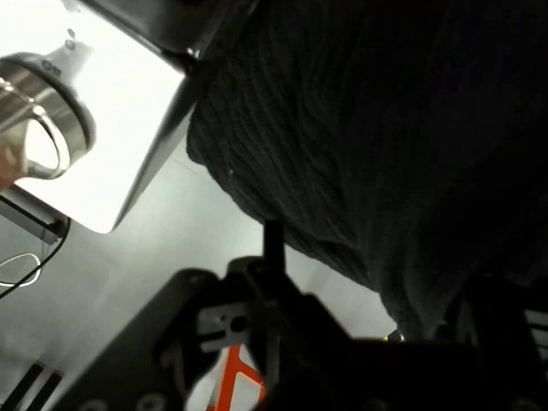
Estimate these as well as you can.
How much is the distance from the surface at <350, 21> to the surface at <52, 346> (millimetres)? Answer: approx. 2227 millimetres
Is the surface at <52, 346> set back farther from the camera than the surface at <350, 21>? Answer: yes
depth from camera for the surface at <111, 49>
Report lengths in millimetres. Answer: approx. 150 millimetres
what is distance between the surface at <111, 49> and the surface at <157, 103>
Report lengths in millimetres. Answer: approx. 24 millimetres
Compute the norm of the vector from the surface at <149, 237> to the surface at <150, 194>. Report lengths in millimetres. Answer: approx. 187 millimetres
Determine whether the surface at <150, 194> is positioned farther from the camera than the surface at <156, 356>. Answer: yes
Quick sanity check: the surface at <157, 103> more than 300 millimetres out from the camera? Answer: no
